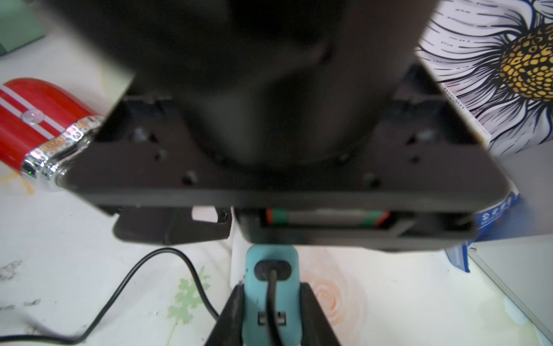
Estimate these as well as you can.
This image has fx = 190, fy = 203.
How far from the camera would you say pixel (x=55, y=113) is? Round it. About 12 centimeters.
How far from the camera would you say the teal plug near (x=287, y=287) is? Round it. About 9 centimeters.
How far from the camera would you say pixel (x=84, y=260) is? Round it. About 13 centimeters.
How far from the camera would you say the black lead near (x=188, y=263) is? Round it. About 14 centimeters.
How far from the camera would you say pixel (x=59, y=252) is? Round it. About 12 centimeters.
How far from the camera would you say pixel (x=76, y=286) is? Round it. About 12 centimeters.
